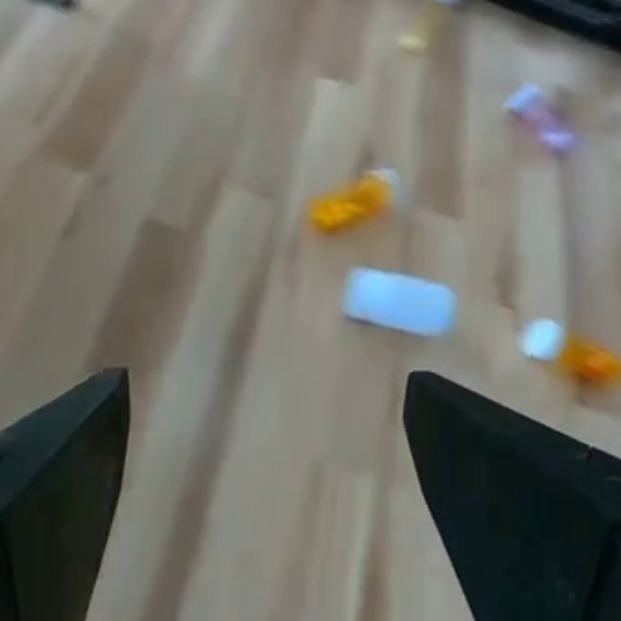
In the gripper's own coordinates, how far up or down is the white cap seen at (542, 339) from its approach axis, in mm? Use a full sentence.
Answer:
In the tool frame, the vertical correction needed to align with the white cap seen at (542, 339) is 108 millimeters down.
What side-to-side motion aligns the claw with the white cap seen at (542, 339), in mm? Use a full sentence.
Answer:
Relative to the jaws, the side-to-side position of the white cap seen at (542, 339) is 201 millimeters to the right.
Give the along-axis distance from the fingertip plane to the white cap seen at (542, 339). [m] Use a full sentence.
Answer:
The approach depth from the fingertips to the white cap seen at (542, 339) is about 0.268 meters.
